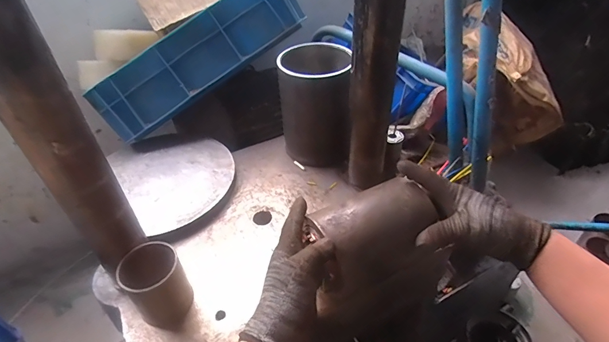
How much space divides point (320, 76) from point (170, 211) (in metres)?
0.319

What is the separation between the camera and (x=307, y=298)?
362 millimetres

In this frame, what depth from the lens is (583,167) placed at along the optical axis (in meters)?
1.311

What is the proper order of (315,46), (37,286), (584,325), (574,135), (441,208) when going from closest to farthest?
(584,325) < (441,208) < (315,46) < (37,286) < (574,135)

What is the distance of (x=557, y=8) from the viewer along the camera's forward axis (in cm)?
128.4

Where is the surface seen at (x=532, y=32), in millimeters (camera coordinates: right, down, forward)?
(839, -511, 1358)

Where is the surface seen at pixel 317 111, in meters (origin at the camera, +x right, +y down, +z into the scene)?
(0.021, -0.098, 0.607)

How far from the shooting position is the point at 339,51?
0.655 metres

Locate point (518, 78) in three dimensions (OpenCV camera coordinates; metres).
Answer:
(0.539, -0.234, 0.929)

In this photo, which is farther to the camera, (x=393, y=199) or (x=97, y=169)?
(x=393, y=199)

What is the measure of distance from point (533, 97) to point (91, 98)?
1.023m

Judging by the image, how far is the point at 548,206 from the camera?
1.223m

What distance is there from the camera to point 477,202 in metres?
0.431

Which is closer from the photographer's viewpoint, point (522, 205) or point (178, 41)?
point (178, 41)

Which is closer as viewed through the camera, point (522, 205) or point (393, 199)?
point (393, 199)

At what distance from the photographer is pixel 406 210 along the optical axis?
1.483 ft

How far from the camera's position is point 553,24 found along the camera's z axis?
128.9 cm

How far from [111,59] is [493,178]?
1220 mm

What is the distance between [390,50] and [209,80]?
368mm

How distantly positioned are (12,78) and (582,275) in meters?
0.565

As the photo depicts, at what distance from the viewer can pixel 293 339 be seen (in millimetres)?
353

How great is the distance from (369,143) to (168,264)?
34.5 centimetres

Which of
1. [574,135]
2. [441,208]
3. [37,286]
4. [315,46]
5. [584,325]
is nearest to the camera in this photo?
[584,325]
